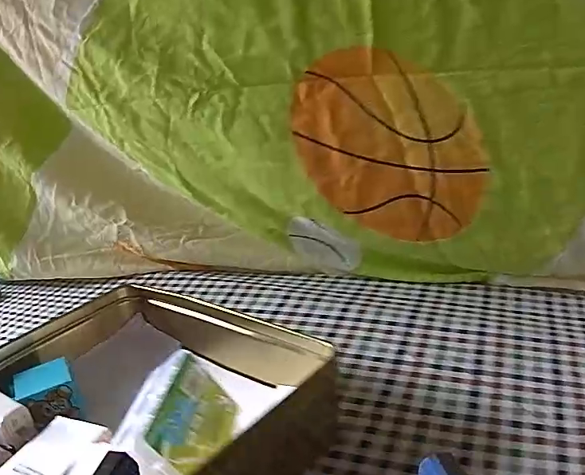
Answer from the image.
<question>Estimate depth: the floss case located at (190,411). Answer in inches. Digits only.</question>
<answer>8.3</answer>
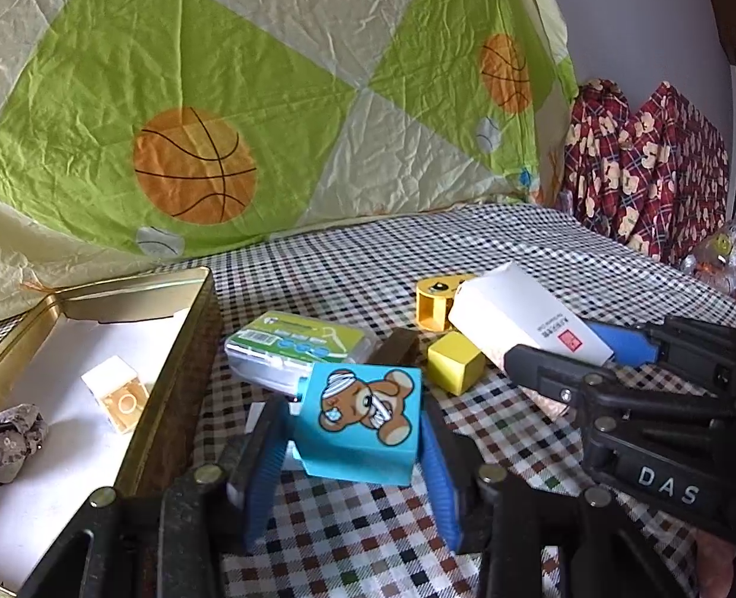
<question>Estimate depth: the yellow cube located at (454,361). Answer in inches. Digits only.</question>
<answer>8.2</answer>
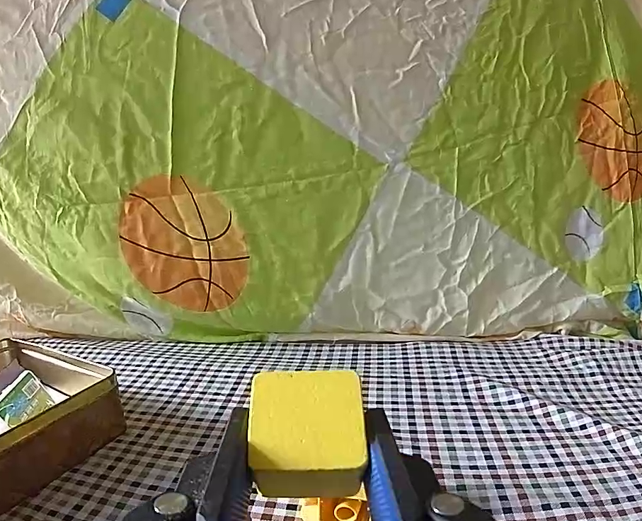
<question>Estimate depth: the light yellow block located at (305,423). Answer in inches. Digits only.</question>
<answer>4.0</answer>
